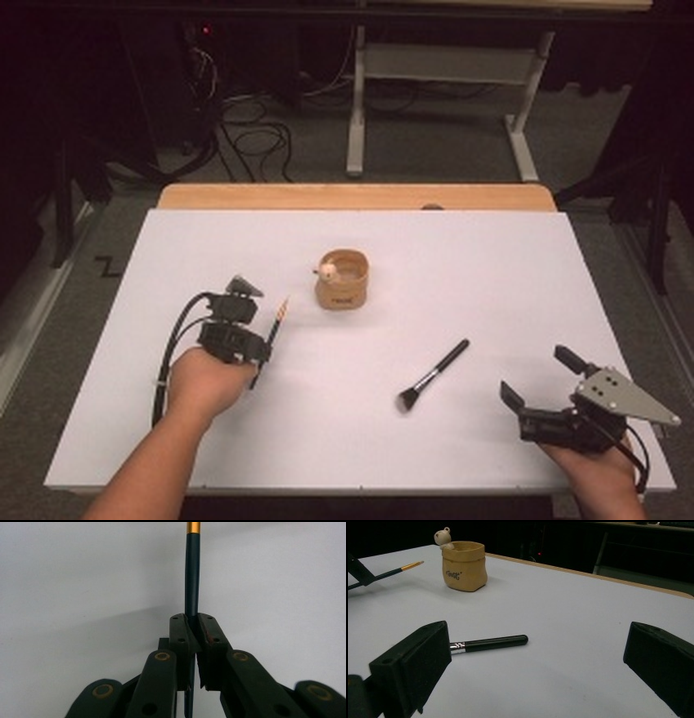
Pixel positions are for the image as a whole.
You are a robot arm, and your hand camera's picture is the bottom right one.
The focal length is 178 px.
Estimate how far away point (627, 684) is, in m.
0.175
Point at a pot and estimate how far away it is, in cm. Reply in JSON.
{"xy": [465, 566], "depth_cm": 30.9}
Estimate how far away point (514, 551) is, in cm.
160.1
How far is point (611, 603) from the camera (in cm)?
31.9
